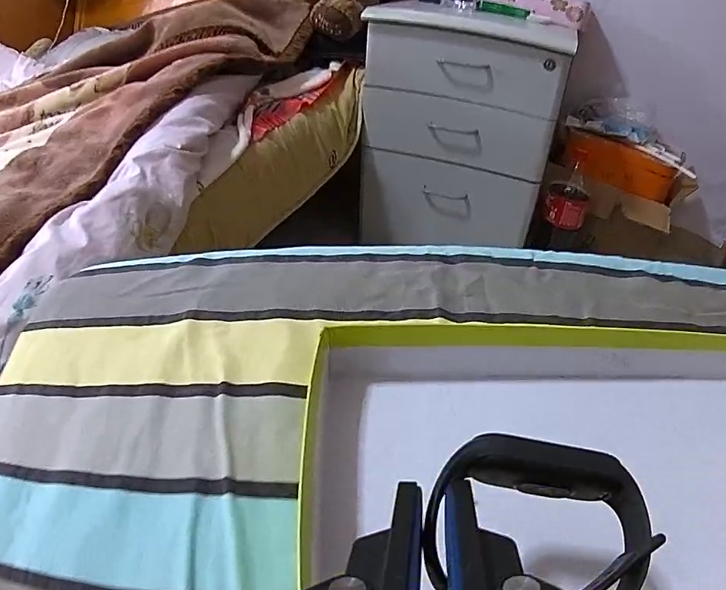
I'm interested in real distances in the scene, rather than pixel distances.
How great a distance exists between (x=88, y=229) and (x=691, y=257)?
150.1 centimetres

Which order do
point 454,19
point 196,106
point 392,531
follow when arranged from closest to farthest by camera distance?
1. point 392,531
2. point 196,106
3. point 454,19

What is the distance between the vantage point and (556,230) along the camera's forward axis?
101.8 cm

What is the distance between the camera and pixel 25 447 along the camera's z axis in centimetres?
19.0

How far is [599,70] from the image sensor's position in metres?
1.054

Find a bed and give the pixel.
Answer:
[15, 167]

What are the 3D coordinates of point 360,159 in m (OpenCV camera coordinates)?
(-0.012, -0.297, 1.012)

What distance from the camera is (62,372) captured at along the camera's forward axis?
0.227 m

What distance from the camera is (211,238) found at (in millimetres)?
669

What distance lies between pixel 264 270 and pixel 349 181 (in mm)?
841

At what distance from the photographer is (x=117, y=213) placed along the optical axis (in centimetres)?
46.6

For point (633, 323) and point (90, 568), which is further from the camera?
point (633, 323)

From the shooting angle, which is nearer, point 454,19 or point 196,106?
point 196,106

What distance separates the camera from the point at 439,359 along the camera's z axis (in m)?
0.214

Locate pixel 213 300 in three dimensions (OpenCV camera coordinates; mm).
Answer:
(-87, 1, 267)

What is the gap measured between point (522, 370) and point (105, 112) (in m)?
0.800

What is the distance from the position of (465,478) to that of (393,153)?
920 millimetres

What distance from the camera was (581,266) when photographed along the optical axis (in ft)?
0.972

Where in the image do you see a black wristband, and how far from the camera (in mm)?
(546, 467), 109 mm
